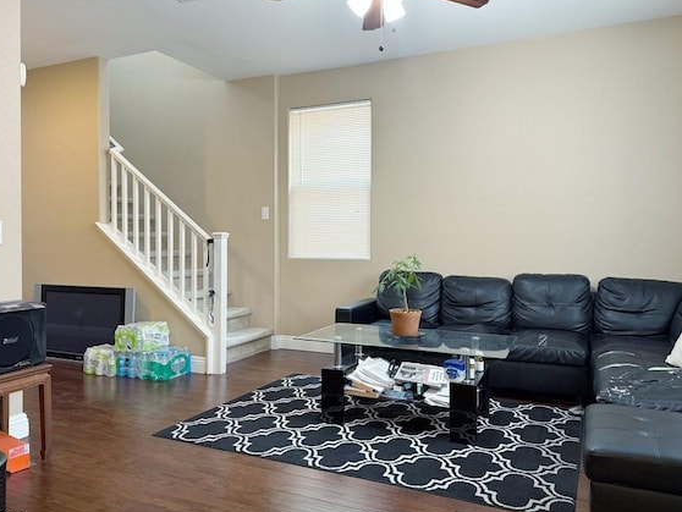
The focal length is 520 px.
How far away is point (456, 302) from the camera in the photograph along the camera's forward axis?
438 centimetres

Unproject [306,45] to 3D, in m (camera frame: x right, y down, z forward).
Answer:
(-0.31, -1.85, 4.54)

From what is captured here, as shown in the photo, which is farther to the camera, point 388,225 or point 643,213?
point 388,225

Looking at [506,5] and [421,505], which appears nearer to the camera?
[421,505]

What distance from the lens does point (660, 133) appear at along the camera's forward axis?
4022 mm

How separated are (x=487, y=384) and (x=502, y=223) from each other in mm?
1825

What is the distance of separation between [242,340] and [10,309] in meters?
2.56

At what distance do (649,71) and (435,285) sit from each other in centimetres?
237

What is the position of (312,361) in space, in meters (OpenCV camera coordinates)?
(-0.27, 0.98, 4.90)

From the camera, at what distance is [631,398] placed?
2.47 m

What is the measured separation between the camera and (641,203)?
13.5 ft

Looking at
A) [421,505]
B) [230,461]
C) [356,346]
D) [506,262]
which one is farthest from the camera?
[506,262]

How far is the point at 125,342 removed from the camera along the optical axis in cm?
437

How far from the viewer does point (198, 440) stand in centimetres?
294

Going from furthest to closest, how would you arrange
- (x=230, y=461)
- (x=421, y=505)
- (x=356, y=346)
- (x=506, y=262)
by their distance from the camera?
(x=506, y=262), (x=356, y=346), (x=230, y=461), (x=421, y=505)

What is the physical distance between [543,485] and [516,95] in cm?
324

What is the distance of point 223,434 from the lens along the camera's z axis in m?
3.03

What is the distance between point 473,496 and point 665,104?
3.39m

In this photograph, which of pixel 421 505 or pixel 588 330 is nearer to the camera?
pixel 421 505

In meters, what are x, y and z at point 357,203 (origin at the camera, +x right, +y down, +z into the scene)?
(0.16, -0.53, 5.18)

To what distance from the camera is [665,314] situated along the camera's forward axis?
148 inches

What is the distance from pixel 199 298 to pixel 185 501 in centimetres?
311

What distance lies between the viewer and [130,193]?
19.4ft
